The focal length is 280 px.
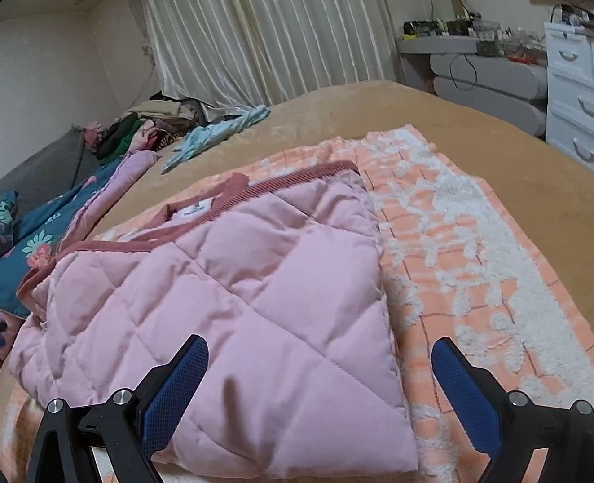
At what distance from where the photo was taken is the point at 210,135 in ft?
3.48

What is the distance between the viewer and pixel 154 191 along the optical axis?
2.850 feet

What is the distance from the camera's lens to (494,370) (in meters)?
0.14

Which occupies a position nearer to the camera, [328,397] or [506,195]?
[328,397]

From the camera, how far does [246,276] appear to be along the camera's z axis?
173mm

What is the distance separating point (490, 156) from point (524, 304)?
30.5cm

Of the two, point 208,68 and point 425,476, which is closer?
point 425,476

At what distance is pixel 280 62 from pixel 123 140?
1534mm

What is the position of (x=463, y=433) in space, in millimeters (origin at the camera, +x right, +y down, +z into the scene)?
(102, 119, 117)

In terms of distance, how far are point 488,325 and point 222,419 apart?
19.6cm

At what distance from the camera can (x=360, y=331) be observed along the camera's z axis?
4.85 inches

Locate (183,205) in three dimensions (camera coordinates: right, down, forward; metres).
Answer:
(-0.238, -0.078, 0.541)

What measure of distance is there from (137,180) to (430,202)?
4.585 ft

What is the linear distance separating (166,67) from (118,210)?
2047 millimetres

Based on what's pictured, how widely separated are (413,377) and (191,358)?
14.4cm

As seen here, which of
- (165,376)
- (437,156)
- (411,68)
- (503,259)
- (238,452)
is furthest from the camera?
(411,68)

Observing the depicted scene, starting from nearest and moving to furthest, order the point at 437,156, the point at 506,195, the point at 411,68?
1. the point at 506,195
2. the point at 437,156
3. the point at 411,68

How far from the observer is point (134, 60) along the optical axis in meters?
2.08

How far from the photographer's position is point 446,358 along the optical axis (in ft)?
0.30

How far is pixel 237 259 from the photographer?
0.18 m

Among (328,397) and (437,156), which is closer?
(328,397)

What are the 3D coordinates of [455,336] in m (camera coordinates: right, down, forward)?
(0.118, 0.070, 0.173)

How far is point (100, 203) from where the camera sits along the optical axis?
3.169 feet
